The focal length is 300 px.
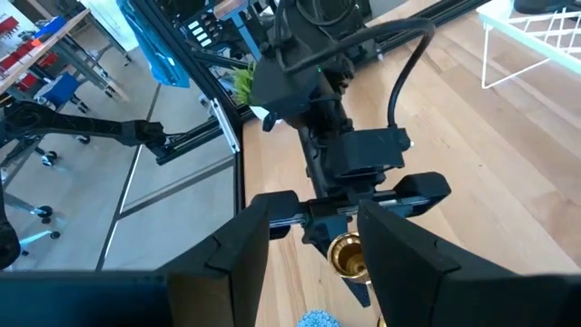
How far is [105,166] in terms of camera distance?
3.167 m

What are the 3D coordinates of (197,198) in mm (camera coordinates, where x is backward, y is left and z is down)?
(-2124, 663, 264)

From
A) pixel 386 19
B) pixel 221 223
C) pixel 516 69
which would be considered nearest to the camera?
pixel 516 69

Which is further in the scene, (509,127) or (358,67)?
(358,67)

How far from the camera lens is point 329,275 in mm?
451

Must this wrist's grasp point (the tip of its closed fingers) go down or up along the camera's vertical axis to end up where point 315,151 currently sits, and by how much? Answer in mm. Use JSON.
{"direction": "up", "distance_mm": 29}

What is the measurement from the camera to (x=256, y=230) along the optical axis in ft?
0.259

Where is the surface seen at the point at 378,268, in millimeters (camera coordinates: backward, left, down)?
(-89, -27, 32)

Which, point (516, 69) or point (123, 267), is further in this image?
point (123, 267)

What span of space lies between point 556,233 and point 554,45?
22.8cm

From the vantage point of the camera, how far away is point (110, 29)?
4.812 m

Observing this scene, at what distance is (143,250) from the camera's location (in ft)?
6.609

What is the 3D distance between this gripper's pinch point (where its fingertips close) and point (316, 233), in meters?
0.162

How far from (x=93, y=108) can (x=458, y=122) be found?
17.769 feet

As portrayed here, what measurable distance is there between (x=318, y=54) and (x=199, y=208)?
195.2cm

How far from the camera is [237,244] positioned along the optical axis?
6.9 cm

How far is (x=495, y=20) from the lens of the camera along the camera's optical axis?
1.363ft

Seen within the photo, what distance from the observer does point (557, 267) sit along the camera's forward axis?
1.106 feet

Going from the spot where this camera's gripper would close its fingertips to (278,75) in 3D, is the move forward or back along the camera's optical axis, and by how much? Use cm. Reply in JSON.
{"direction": "forward", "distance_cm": 14.8}

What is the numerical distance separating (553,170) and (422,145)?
17.9cm

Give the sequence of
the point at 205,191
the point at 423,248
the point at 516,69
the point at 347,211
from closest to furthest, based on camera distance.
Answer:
the point at 423,248, the point at 347,211, the point at 516,69, the point at 205,191

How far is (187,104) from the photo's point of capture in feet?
10.432

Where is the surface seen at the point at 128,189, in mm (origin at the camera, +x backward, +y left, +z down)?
(-2643, 1450, 248)

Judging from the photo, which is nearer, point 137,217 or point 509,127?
point 509,127

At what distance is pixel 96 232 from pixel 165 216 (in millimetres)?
776

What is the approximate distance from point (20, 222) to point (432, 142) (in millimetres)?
4128

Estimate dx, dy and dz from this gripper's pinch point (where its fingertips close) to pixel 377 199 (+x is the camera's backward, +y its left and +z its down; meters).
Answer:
(-0.167, -0.071, 0.017)
